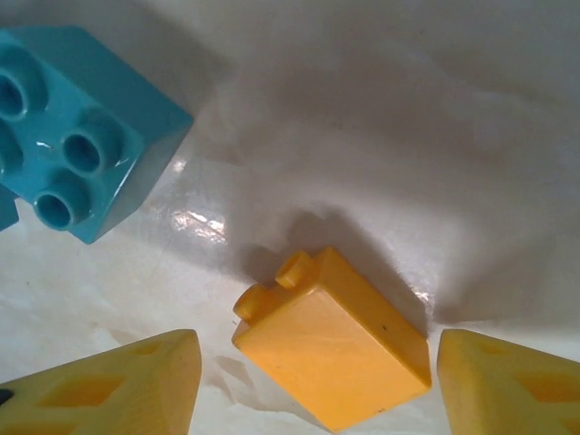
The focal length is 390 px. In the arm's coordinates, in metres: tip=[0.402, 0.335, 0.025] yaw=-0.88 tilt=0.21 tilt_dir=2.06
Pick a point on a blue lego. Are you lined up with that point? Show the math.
Blue lego: pixel (91, 135)
Spot straight below the gripper: (318, 348)
Gap right in the image ~ -0.039 m
Gap up in the image ~ 0.053 m
Image right, in the arm's axes = (cos(yaw), sin(yaw)) = (cos(-0.88), sin(-0.88)) = (0.637, -0.771)
Image up, in the arm's axes = (-sin(yaw), cos(yaw)) = (0.771, 0.637)
Move = gap right * image right + gap up * image up = -0.039 * (0.637, -0.771) + 0.053 * (0.771, 0.637) = (0.016, 0.064) m
Target = tip + move = (0.402, 0.335) + (0.016, 0.064) = (0.418, 0.399) m
Length of the move = sqrt(0.016**2 + 0.064**2) = 0.066 m
Lined up (within 0.02 m)? 0.066 >= 0.02, so no
